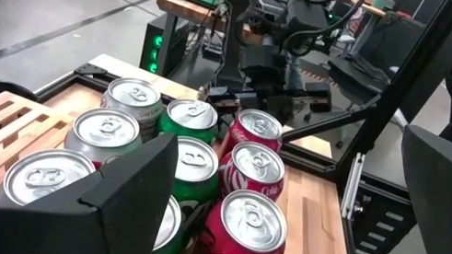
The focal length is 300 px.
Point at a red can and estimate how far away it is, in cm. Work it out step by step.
Location: (245, 233)
Endpoints: (206, 224), (286, 224)
Size in pixels = 286 − 206 = 80 px
Real size ≈ 6.2 cm
Distance = focal length × real size ÷ size in pixels = 300 × 6.2 ÷ 80 = 23.2 cm
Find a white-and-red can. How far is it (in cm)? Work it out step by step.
Location: (255, 127)
Endpoints: (226, 132), (281, 129)
Size in pixels = √((281 − 226)² + (132 − 129)²) = 55 px
Real size ≈ 6.5 cm
Distance = focal length × real size ÷ size in pixels = 300 × 6.5 ÷ 55 = 35.5 cm
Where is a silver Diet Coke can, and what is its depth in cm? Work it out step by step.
Location: (131, 96)
Endpoints: (111, 83), (158, 121)
Size in pixels = √((158 − 111)² + (121 − 83)²) = 60 px
Real size ≈ 6.5 cm
Distance = focal length × real size ÷ size in pixels = 300 × 6.5 ÷ 60 = 32.5 cm
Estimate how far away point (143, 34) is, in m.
3.296
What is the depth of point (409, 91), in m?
0.626
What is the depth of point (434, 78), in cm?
313.4
